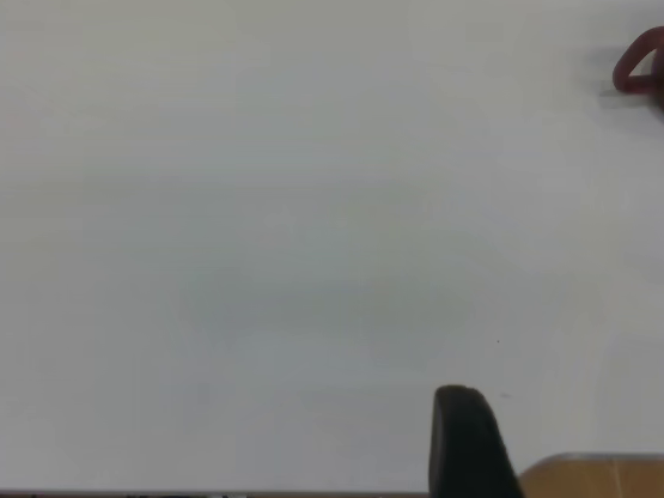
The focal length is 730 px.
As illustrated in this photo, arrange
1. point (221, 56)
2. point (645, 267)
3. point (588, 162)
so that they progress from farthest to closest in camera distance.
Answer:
1. point (221, 56)
2. point (588, 162)
3. point (645, 267)

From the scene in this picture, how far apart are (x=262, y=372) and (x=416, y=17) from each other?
0.32 metres

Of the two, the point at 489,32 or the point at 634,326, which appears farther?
the point at 489,32

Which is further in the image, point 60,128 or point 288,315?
point 60,128

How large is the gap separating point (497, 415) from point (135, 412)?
230mm

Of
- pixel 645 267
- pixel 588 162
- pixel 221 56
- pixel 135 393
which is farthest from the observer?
pixel 221 56

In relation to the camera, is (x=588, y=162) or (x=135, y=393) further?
(x=588, y=162)

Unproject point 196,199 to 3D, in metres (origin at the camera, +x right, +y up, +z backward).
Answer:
(-0.099, 0.036, -0.537)

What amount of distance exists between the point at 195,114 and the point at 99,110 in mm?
75

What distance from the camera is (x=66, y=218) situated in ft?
1.74

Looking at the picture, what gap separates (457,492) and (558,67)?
547 millimetres

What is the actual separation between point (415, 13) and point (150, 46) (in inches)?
8.60

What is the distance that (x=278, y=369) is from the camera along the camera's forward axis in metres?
0.48

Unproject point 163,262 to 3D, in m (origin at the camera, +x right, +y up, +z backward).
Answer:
(-0.119, -0.010, -0.514)

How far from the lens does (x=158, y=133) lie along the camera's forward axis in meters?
0.56

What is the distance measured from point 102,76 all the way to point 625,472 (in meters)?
1.24

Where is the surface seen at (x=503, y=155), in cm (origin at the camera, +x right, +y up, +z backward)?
(12.7, 7.0, -54.9)

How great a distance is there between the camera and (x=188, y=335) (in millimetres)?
489

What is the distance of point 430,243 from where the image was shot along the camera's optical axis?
0.52m

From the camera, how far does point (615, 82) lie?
553 mm

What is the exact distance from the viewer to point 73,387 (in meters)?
0.47

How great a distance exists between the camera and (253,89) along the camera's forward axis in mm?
581

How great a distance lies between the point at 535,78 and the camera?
580mm
